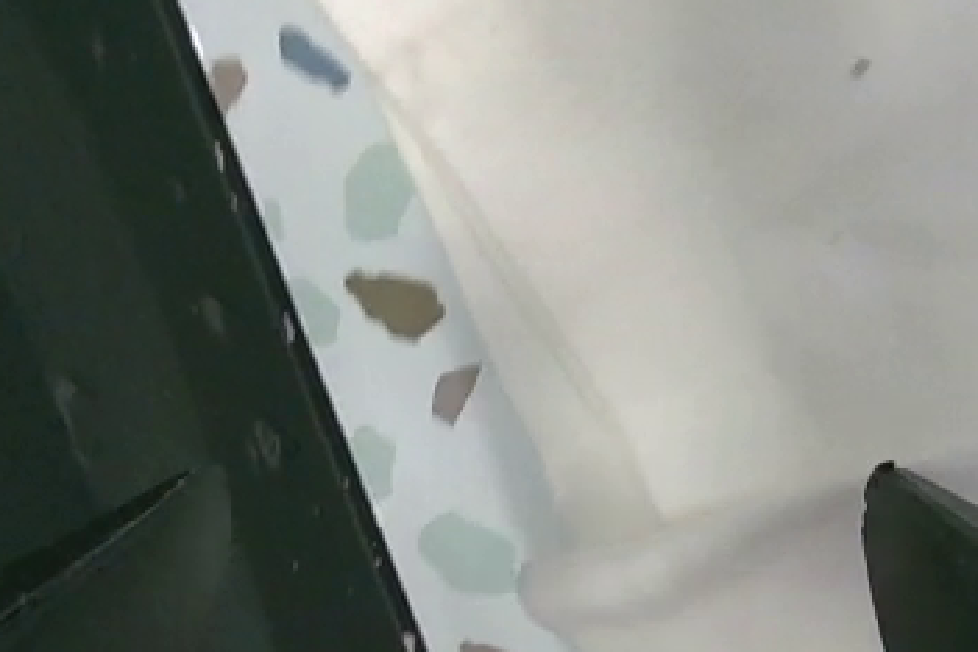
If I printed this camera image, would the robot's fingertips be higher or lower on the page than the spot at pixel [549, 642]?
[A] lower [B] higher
B
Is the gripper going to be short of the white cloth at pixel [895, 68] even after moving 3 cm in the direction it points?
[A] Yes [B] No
A
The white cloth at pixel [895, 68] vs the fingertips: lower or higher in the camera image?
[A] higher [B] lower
A
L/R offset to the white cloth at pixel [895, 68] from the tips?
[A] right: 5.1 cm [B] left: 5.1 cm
A
